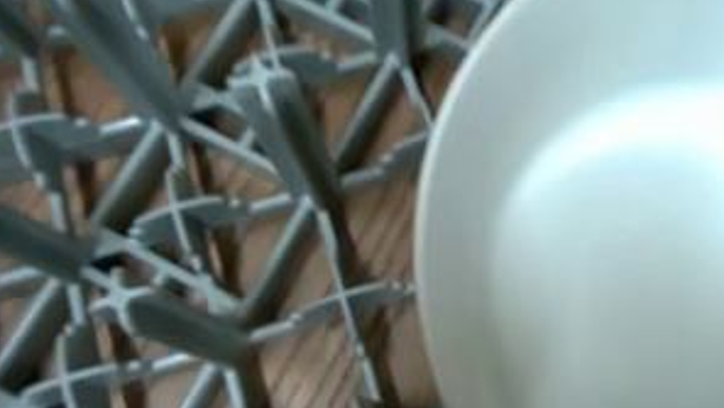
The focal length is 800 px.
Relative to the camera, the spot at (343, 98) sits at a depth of 26.2 cm.
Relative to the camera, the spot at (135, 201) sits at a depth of 25.6 cm.
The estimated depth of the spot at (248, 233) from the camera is 25.4 cm.
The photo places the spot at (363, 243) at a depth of 24.8 cm.
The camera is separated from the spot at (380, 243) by 24.8 cm.
